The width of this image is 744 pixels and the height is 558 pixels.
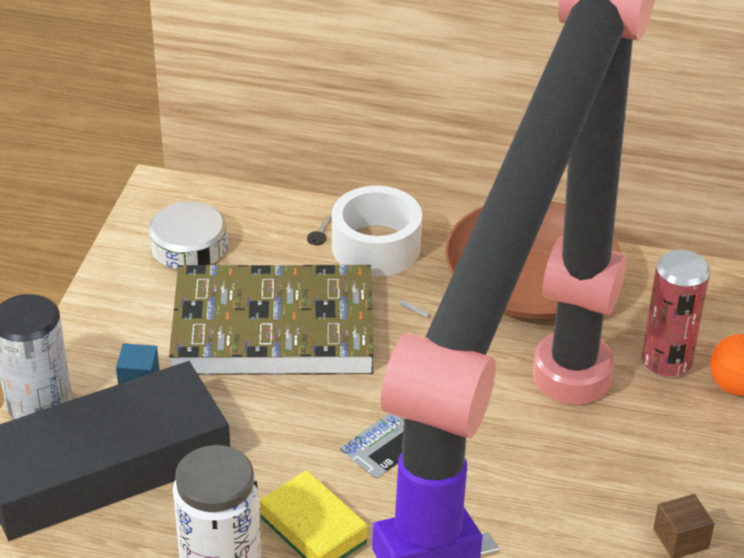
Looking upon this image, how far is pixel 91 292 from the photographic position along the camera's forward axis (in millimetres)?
1828

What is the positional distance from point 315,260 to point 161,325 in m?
0.19

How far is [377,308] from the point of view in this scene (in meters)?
1.81

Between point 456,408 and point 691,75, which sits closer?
point 456,408

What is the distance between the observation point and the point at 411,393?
120.3 cm

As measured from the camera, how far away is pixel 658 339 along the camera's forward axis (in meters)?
1.71

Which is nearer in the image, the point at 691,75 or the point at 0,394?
the point at 691,75

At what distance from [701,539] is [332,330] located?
43.6 cm

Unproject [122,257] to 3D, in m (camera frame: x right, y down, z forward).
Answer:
(-0.276, -0.024, 1.871)

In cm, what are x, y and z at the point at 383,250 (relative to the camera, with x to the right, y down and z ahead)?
(1.2, -3.1, 182.9)

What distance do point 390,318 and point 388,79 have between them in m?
0.32

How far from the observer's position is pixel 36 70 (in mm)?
3621

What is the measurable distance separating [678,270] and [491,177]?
0.41 m

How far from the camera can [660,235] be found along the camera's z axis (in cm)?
202.4

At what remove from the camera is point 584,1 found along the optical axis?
135.8 cm

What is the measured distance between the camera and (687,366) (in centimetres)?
173.4

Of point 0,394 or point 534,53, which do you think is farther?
point 0,394
